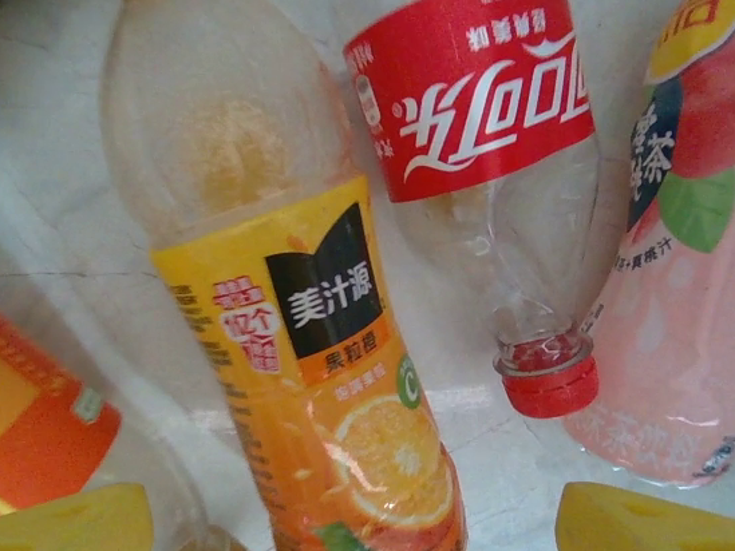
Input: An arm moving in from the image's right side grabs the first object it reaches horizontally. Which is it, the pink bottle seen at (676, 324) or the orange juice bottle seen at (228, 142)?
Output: the pink bottle
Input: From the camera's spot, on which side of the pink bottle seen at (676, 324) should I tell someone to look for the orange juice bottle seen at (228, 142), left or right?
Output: left
